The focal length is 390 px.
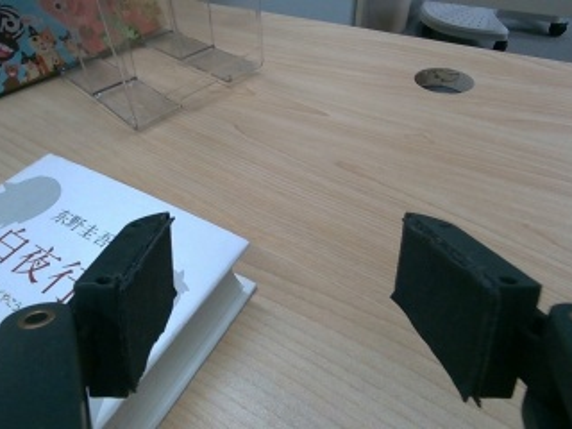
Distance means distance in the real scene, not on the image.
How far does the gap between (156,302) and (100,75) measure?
1.081 feet

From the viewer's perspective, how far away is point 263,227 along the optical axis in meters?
0.230

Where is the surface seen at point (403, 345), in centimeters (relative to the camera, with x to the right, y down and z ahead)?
(5.2, 5.9, 17.9)

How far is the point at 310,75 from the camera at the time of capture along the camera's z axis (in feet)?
1.210

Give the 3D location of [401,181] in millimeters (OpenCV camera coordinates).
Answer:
(74, -21, 259)

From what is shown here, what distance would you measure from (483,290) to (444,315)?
1.5 centimetres

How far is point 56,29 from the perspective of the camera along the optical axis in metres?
0.369

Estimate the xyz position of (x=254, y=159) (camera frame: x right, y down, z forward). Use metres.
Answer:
(-0.023, -0.039, 0.277)

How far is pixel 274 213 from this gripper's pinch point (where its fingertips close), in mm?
127

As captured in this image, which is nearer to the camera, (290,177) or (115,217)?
(115,217)

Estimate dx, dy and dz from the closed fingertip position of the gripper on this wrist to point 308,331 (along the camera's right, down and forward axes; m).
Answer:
(0.011, 0.046, 0.070)

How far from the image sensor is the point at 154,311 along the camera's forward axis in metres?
0.080

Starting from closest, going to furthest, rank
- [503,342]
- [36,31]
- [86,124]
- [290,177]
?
[503,342] < [290,177] < [86,124] < [36,31]

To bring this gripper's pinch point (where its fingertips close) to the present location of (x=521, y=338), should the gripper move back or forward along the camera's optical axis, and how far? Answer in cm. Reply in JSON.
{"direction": "back", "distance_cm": 4.1}

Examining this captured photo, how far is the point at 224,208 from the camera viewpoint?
243mm

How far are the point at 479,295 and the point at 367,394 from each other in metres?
0.109

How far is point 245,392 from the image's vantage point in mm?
163

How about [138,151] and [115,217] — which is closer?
[115,217]

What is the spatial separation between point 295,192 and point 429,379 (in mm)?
131

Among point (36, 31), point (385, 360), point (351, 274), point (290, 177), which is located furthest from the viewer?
point (36, 31)

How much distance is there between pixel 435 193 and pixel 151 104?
9.55 inches

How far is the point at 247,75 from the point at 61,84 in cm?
18.8

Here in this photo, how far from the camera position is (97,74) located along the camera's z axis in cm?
33.8

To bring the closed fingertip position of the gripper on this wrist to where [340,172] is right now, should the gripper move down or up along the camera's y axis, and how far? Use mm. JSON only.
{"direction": "up", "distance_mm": 37}

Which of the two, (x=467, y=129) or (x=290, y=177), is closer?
(x=290, y=177)

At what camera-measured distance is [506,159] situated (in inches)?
10.76

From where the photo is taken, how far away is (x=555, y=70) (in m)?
0.365
